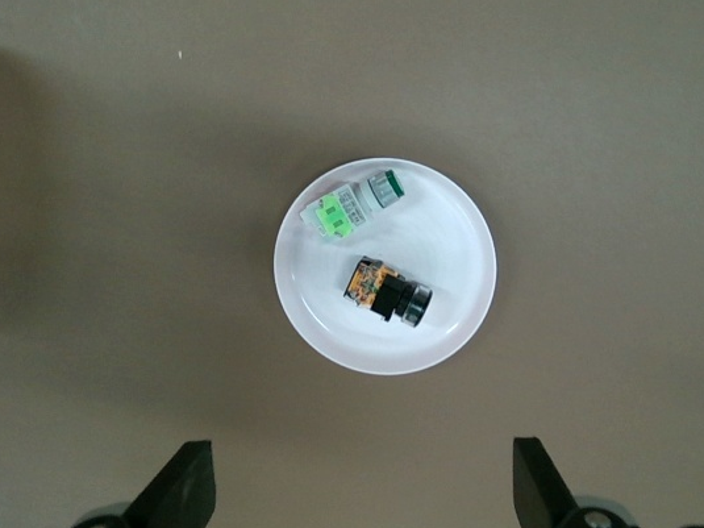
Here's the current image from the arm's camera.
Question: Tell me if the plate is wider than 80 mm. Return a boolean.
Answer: True

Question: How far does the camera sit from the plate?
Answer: 426 mm.

